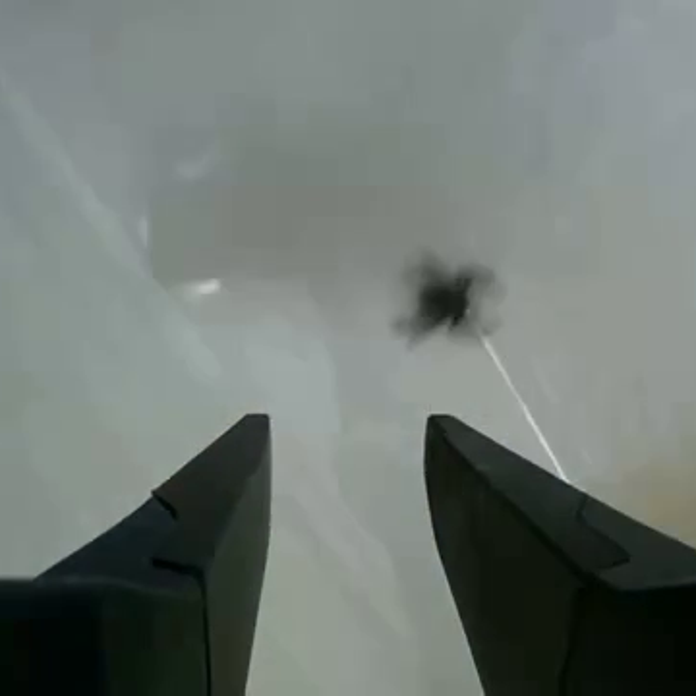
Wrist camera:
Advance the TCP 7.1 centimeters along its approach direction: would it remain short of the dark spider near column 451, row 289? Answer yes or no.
yes

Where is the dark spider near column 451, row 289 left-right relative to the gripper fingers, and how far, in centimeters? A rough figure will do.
right by 4 centimeters

